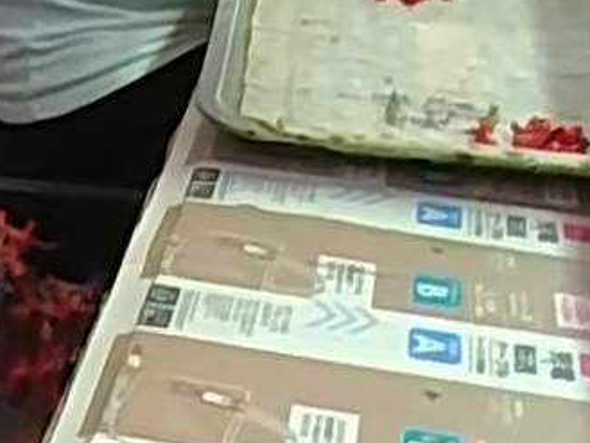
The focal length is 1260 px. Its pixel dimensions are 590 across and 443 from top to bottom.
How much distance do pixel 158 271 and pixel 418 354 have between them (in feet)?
0.357

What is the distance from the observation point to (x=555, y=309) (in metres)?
0.507

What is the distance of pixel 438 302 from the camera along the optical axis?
502 millimetres

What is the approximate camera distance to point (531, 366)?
1.566 ft

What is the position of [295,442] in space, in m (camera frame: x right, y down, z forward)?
(0.000, 0.074, 0.425)

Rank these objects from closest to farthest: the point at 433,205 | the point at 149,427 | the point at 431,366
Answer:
the point at 149,427, the point at 431,366, the point at 433,205

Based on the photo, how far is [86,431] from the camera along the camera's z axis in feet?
1.394

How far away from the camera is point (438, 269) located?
522mm

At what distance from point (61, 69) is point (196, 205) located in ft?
1.846

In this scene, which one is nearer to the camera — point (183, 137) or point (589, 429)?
point (589, 429)

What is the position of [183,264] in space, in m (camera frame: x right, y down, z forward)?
(-0.045, 0.017, 0.509)

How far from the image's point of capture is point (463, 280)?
1.691ft

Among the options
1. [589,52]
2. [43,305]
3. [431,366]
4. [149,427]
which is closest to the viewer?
[149,427]

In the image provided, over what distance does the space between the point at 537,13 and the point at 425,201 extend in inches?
8.95

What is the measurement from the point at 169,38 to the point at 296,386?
25.77 inches

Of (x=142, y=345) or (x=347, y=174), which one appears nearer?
(x=142, y=345)

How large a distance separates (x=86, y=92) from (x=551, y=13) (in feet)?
1.484

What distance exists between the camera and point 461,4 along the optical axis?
772 mm

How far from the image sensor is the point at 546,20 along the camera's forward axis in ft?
2.455

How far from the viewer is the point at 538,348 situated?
484 mm

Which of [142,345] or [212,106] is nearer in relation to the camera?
[142,345]

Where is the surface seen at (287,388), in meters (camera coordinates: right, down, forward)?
(-0.003, 0.059, 0.448)
